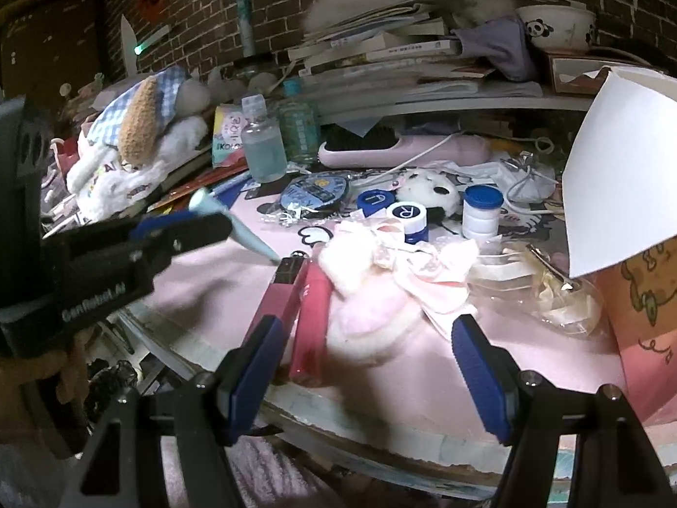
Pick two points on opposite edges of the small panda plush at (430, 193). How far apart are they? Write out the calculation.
Real size ~ 5.2 cm
Opposite edges: (405, 176), (456, 211)
Apparent size = sqrt((456 - 405)**2 + (211 - 176)**2) = 62 px
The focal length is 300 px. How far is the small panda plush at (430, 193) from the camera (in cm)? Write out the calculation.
Depth = focal length * real size / apparent size = 300 * 5.2 / 62 = 25.2 cm
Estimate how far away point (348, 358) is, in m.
0.14
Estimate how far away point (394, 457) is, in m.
0.11
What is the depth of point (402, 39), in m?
0.36
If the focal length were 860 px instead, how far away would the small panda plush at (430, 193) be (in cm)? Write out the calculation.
Depth = focal length * real size / apparent size = 860 * 5.2 / 62 = 72.1 cm
